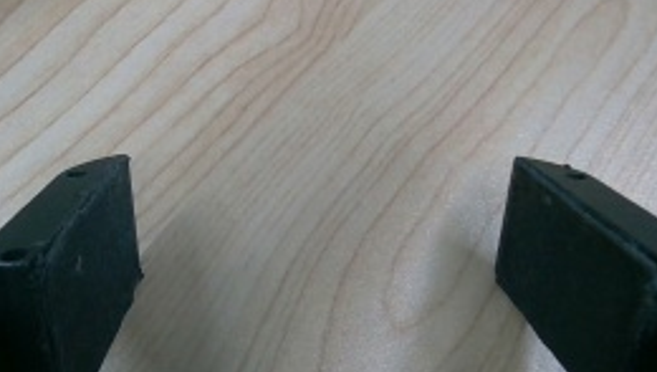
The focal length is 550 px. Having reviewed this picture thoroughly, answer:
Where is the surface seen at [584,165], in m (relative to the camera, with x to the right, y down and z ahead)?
(0.054, -0.004, 0.121)

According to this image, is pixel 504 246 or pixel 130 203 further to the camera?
pixel 504 246

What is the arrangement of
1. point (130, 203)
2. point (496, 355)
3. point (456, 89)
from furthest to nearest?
point (456, 89) > point (496, 355) > point (130, 203)

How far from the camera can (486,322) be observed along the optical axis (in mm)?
103

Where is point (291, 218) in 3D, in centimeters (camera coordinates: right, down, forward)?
(-0.7, 0.7, 10.9)

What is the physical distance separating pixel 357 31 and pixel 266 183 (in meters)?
0.046

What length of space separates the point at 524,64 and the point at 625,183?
35mm

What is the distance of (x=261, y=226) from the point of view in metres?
0.107

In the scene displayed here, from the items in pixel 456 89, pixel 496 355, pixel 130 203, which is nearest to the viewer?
pixel 130 203

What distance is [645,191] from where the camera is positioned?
11.9 centimetres

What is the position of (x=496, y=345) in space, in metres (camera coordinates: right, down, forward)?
(0.030, 0.029, 0.101)

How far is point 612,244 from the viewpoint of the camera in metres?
0.056

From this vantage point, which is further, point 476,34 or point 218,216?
point 476,34

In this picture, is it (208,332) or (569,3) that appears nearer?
(208,332)

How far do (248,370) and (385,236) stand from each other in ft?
0.120

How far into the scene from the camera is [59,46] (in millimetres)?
123

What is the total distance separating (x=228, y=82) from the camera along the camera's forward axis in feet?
0.402

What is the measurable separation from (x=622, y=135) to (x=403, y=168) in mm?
50

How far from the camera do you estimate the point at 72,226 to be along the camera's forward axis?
0.198ft

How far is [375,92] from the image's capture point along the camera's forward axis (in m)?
0.125

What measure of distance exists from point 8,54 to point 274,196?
0.233ft

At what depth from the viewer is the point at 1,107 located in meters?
0.114
